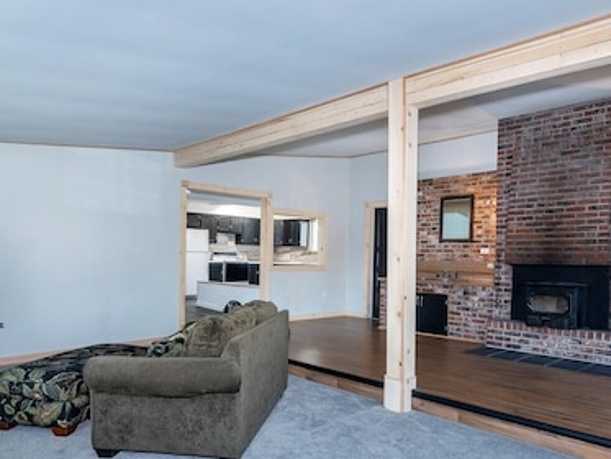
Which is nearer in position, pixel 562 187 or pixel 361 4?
pixel 361 4

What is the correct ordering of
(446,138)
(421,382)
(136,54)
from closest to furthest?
(136,54) < (421,382) < (446,138)

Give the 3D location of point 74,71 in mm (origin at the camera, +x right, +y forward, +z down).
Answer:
(-1555, 3301, -1052)

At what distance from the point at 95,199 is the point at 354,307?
4600 mm

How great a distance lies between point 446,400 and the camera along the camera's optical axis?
3537mm

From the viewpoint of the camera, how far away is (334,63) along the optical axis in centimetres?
338

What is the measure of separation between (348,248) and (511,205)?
3.40 m

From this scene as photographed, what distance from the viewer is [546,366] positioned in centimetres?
467

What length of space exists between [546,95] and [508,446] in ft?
11.5

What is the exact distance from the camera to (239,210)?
12078mm

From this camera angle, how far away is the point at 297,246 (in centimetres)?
892

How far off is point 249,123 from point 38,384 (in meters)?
3.06

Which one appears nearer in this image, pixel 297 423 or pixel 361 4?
pixel 361 4

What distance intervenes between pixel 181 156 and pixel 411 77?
12.0 ft

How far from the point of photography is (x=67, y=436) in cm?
322

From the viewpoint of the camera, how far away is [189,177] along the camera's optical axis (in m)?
6.75

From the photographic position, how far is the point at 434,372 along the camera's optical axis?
436 cm

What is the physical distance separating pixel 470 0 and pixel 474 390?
2.83m

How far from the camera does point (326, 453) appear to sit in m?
2.91

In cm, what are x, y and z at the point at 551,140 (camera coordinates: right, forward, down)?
(275, 532, -98)

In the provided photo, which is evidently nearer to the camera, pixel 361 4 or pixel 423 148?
pixel 361 4

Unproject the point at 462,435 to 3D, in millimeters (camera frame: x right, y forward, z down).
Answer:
(1101, 3195, 1444)

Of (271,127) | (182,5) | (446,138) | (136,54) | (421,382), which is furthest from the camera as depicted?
(446,138)
